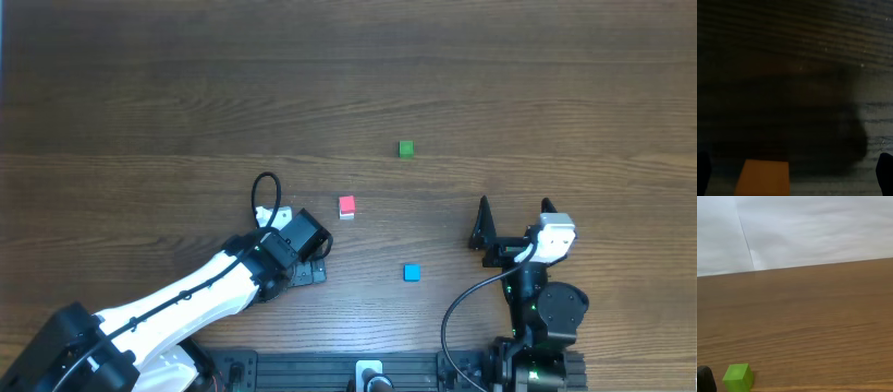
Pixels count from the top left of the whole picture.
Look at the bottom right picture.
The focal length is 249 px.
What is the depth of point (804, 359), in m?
0.36
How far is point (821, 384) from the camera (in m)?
0.32
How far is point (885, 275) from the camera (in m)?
0.55
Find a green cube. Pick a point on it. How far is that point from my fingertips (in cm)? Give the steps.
Where the fingertips would meet: at (833, 381), depth ≈ 9.9 cm
Green cube: at (738, 377), depth ≈ 31.5 cm
Forward = object depth - fingertip depth = 31.5 - 9.9 = 21.6 cm
Right of the fingertips ≈ -12.1 cm
Down from the fingertips ≈ 6.1 cm
Distance = √(forward² + right² + down²) = √(21.6² + (-12.1)² + 6.1²) = 25.5 cm
